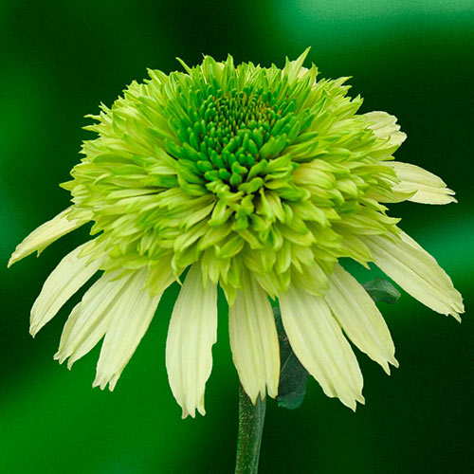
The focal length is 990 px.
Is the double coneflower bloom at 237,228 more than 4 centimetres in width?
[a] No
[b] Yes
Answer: b
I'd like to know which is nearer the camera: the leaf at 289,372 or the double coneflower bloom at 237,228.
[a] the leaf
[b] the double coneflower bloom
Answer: b
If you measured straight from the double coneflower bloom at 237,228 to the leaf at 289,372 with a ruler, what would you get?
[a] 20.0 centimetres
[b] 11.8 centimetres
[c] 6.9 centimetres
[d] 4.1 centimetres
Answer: d
